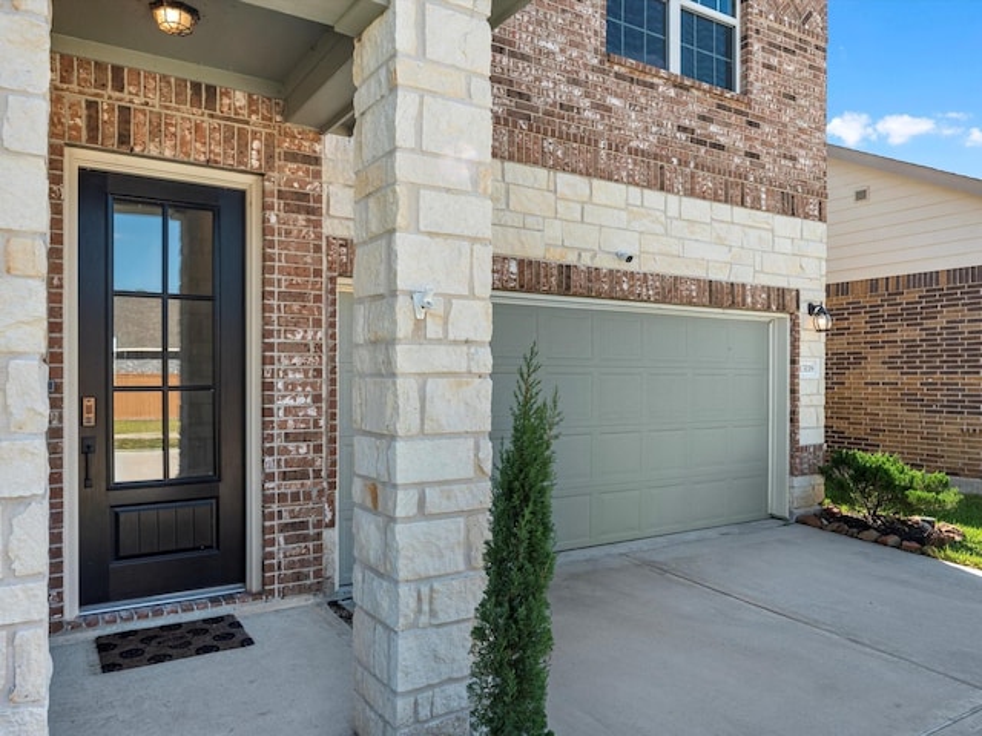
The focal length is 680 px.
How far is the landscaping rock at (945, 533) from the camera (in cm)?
600.8
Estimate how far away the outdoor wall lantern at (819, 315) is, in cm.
687.5
